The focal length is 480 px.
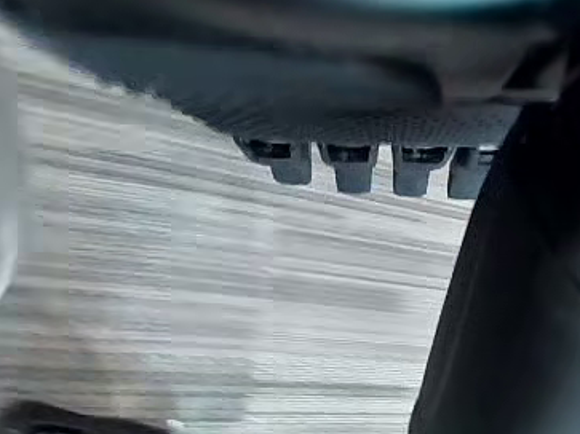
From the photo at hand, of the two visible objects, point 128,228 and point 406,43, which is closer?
point 406,43

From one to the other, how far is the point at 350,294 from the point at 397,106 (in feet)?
1.965

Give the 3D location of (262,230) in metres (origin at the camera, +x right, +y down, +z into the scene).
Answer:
(-0.032, 0.018, 0.613)

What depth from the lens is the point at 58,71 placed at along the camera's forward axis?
569mm

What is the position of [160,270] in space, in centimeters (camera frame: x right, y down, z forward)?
(-14.4, 6.3, 58.5)

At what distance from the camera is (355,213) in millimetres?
640

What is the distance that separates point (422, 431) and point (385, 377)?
630 millimetres

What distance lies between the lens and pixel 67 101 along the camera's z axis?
1.869ft

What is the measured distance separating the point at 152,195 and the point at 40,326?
17.6 cm

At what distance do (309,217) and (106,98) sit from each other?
0.255 metres

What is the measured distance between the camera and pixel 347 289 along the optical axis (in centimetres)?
63.5

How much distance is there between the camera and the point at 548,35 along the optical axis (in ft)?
0.134

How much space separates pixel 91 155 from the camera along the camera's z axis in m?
0.573

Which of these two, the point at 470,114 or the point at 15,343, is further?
the point at 15,343

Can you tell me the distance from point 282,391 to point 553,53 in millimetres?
624

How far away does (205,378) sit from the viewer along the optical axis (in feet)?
1.952

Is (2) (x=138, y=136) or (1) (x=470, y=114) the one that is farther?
(2) (x=138, y=136)

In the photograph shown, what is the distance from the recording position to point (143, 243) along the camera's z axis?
58.2 cm

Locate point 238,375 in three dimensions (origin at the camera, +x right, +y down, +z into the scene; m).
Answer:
(-0.062, 0.197, 0.603)

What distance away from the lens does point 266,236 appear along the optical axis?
0.613m

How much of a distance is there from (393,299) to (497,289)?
0.626 metres
